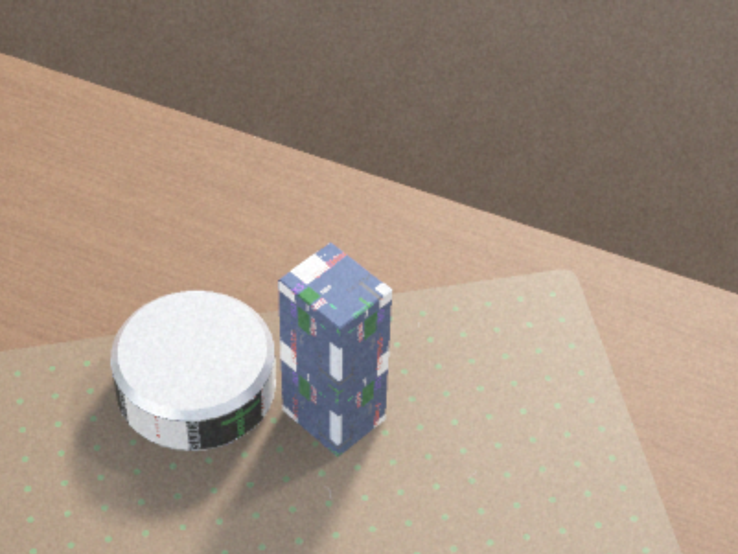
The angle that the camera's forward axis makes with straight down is 40°.
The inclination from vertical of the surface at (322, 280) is 90°.
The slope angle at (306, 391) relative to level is 90°.
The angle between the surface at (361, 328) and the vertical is 0°.
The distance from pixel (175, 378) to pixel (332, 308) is 10.8 cm.
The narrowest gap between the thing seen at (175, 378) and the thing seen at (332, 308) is 0.6 cm.
